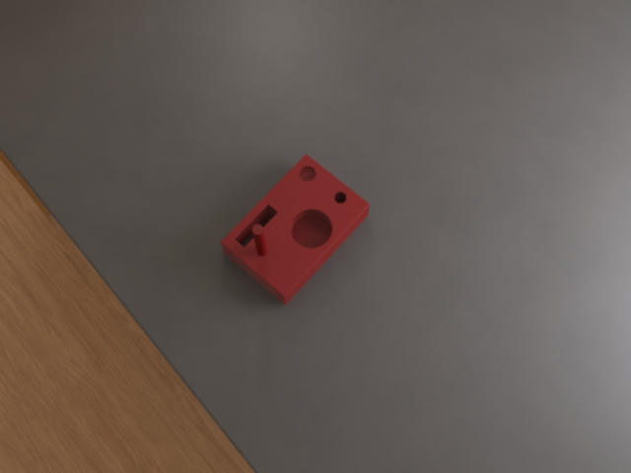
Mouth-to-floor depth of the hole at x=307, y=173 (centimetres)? around 0.4 centimetres
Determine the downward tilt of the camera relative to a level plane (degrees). around 70 degrees
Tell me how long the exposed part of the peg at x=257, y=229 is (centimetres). around 5.9 centimetres
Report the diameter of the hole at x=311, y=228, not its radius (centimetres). around 4.0 centimetres
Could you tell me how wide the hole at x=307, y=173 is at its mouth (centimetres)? around 1.7 centimetres
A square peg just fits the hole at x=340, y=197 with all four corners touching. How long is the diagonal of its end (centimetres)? around 1.2 centimetres
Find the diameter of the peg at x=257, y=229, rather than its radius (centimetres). around 1.0 centimetres
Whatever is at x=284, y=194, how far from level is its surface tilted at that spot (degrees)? around 0 degrees
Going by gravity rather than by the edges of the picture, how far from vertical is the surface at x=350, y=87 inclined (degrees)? around 90 degrees
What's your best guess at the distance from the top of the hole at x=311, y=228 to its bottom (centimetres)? around 1.5 centimetres
